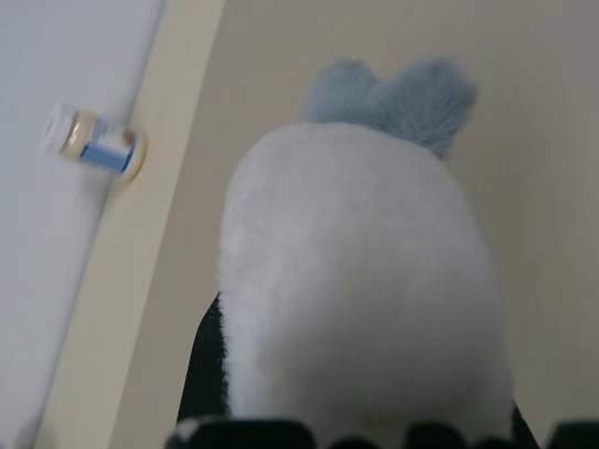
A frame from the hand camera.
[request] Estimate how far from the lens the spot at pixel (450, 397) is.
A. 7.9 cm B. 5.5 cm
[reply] A. 7.9 cm
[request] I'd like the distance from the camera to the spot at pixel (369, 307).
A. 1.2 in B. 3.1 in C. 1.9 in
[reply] B. 3.1 in
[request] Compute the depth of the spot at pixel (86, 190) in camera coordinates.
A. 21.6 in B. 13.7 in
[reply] A. 21.6 in
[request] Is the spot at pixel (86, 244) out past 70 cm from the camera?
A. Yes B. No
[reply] B. No
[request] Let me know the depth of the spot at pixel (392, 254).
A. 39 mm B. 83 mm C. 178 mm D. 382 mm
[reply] B. 83 mm
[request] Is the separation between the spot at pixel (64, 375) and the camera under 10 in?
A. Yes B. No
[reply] B. No
